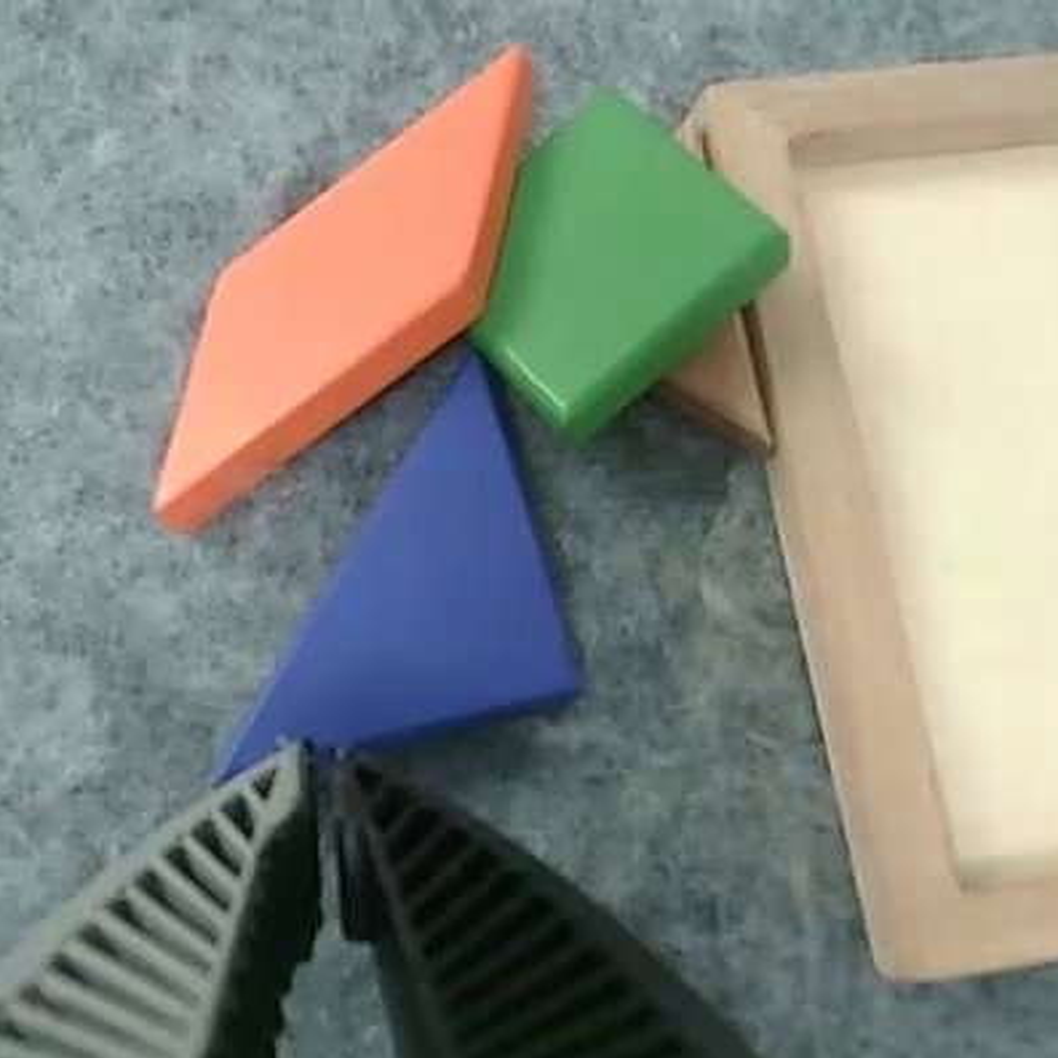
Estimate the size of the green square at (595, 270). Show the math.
True size ≈ 3.5 cm
Opposite edges: (498, 368), (702, 164)
Apparent size = √((702 - 498)² + (368 - 164)²) = 288 px
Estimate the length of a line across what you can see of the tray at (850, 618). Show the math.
True size ≈ 12.4 cm
Opposite edges: (987, 62), (987, 971)
Apparent size = 971 - 62 = 909 px
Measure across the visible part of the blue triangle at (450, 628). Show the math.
True size ≈ 3.3 cm
Opposite edges: (340, 563), (570, 699)
Apparent size = √((570 - 340)² + (699 - 563)²) = 267 px
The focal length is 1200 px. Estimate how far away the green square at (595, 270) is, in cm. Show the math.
Distance = focal length · true size / apparent size = 1200 · 3.5 / 288 = 14.6 cm
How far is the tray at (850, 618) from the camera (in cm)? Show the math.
Distance = focal length · true size / apparent size = 1200 · 12.4 / 909 = 16.4 cm
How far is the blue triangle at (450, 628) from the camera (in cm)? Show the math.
Distance = focal length · true size / apparent size = 1200 · 3.3 / 267 = 14.8 cm
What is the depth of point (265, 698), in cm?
14.4
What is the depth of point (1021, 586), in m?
0.162
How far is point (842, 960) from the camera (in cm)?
15.2
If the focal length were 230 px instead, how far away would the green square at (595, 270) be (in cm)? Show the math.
Distance = focal length · true size / apparent size = 230 · 3.5 / 288 = 2.8 cm
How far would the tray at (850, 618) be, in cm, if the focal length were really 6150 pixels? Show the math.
Distance = focal length · true size / apparent size = 6150 · 12.4 / 909 = 83.9 cm
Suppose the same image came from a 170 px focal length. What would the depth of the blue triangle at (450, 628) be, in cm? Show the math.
Distance = focal length · true size / apparent size = 170 · 3.3 / 267 = 2.1 cm
